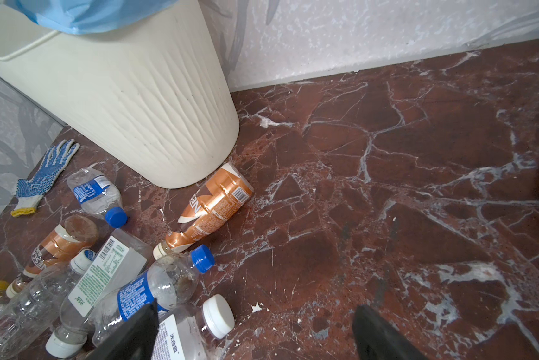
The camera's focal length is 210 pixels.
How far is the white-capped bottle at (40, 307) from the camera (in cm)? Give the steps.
Actual size ≈ 6.0 cm
Endpoints: (22, 289), (53, 320)
Size in the image = √((53 - 22)² + (320 - 289)²) = 44 px
Distance from the camera = focal length · actual size / size in the image = 210 · 6.0 / 44 = 28.6 cm
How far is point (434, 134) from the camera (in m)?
0.29
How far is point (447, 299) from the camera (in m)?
0.21
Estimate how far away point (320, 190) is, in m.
0.31
